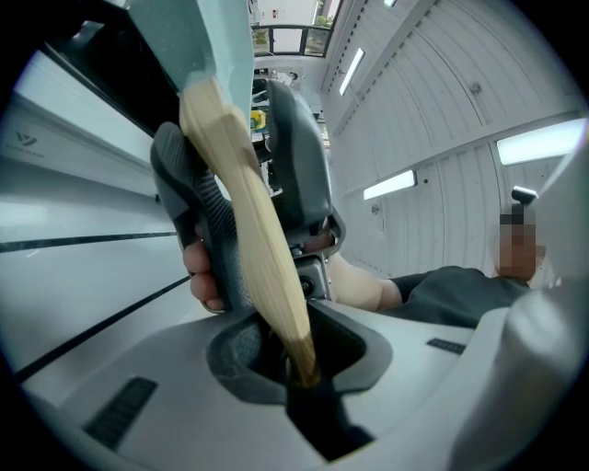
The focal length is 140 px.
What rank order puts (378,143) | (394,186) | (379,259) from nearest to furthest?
(394,186)
(378,143)
(379,259)

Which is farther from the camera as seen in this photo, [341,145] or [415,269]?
[341,145]

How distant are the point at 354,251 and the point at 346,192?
1683 millimetres

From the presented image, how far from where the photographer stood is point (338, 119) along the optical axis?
10.344ft

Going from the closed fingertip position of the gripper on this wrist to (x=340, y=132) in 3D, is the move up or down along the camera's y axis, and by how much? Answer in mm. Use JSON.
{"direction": "up", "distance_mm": 3127}

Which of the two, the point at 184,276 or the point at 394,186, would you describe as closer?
the point at 184,276

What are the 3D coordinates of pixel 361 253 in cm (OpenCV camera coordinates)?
(173.7, 48.0, 339.1)

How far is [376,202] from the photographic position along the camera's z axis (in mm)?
2461

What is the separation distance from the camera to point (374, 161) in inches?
94.25

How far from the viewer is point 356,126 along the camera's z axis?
267.1 centimetres

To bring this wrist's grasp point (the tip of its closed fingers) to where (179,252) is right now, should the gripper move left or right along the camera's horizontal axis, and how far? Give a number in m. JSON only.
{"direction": "left", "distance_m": 0.183}

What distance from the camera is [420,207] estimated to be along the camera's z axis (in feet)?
5.16

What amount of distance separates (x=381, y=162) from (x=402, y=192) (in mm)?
789

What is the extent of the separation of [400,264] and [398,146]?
6.543 feet

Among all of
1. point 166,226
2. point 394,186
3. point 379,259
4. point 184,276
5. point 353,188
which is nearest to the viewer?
point 166,226

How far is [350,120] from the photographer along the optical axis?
286.4 centimetres

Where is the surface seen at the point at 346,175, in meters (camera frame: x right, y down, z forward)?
(1.485, -1.710, 3.648)

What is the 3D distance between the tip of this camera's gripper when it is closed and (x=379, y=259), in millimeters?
3173

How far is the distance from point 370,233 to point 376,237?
0.795 feet

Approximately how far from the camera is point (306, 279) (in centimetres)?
13.3

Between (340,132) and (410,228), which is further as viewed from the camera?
(340,132)

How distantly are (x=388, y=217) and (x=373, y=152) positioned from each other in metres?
1.38

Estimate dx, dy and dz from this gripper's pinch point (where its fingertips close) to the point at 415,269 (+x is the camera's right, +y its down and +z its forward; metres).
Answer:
(1.887, 0.496, 1.627)

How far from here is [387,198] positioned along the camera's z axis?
7.211 feet

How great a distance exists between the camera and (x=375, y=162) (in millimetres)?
2347

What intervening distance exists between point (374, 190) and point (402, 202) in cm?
52.2

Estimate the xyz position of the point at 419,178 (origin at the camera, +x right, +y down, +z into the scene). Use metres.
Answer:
(1.761, -0.794, 1.491)
